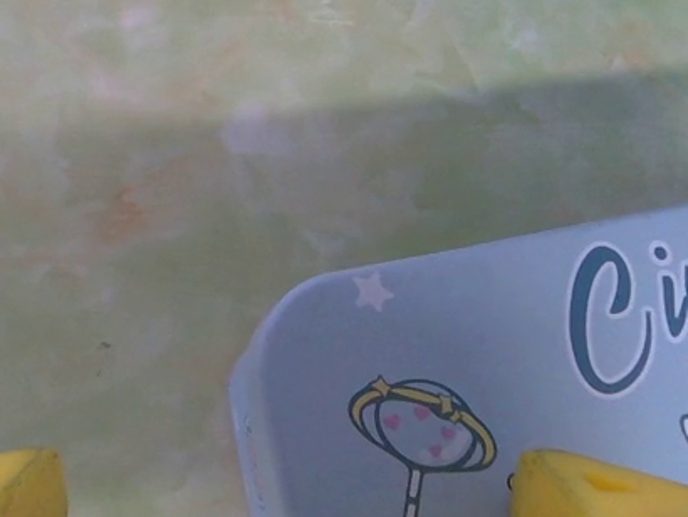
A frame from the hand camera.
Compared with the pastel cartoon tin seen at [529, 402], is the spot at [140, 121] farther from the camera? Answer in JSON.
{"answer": true}
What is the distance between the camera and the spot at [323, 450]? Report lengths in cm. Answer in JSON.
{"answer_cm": 9.3}
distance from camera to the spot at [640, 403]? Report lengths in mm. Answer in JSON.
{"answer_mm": 108}
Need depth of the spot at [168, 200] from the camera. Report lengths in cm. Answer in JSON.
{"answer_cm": 17.0}
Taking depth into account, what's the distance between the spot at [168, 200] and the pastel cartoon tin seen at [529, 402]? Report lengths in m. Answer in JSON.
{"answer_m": 0.107}
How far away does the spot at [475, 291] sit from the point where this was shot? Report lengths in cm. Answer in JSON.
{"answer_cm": 10.5}
